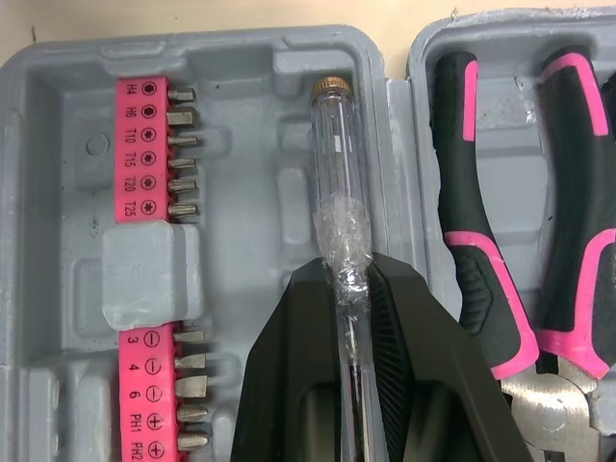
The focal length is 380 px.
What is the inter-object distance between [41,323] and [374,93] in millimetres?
126

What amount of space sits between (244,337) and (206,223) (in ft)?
0.127

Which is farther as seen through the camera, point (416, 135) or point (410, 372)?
point (416, 135)

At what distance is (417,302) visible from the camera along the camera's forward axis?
0.073 m

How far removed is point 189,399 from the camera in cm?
11.6

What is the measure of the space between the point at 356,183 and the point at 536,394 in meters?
0.081

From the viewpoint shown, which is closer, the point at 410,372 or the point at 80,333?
the point at 410,372

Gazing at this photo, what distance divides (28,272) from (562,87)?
17.9 centimetres

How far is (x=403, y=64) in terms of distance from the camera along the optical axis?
14.1 cm

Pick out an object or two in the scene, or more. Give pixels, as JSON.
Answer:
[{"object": "clear-handled screwdriver", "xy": [339, 193]}]

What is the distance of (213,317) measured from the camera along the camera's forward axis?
0.120 metres

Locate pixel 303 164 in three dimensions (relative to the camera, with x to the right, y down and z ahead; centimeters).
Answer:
(-0.2, -2.2, 12.4)

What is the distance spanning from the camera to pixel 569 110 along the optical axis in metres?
0.120

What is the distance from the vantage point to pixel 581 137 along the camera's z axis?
4.60 inches

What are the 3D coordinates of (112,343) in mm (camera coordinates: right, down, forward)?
(-66, 37, 124)

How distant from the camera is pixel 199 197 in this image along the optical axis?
0.124 m

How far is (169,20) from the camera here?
14.3cm
